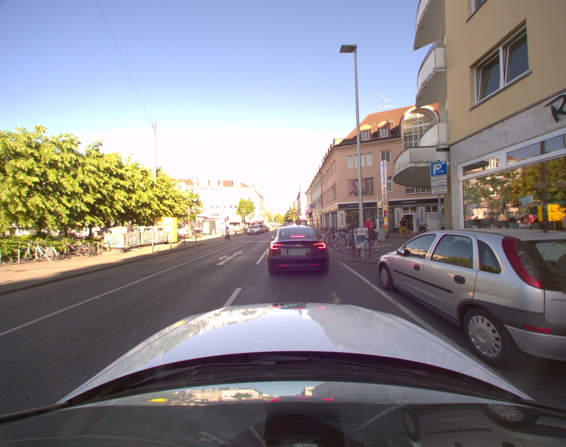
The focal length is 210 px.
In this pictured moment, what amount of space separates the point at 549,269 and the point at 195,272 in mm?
7480

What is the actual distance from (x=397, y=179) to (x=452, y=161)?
316 centimetres

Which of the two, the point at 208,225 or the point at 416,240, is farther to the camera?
the point at 208,225

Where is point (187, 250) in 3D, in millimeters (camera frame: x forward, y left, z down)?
(14779, 6915, 1948)

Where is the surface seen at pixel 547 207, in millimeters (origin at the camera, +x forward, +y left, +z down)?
(5642, -6952, -395)

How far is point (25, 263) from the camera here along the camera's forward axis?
9942 mm

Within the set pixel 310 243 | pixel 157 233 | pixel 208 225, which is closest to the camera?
pixel 310 243

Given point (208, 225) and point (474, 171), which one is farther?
point (208, 225)

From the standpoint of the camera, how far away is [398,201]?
24.8 m

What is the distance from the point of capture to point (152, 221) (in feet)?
59.8

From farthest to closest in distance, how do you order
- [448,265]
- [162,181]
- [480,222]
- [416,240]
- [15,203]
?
[162,181] > [15,203] > [480,222] > [416,240] > [448,265]

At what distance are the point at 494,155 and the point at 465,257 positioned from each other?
21.8ft

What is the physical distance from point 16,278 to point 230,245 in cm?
1057

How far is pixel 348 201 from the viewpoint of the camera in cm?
2693

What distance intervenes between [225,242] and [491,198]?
58.6 feet

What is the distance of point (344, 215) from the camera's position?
27034 millimetres

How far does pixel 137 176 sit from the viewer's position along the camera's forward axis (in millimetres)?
16295

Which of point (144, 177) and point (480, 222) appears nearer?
point (480, 222)

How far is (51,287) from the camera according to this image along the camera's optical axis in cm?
611

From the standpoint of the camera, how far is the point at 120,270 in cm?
850

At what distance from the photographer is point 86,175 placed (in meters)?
12.6

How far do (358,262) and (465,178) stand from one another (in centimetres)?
498

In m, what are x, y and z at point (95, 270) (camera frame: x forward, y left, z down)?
(8.52, 7.70, 1.93)
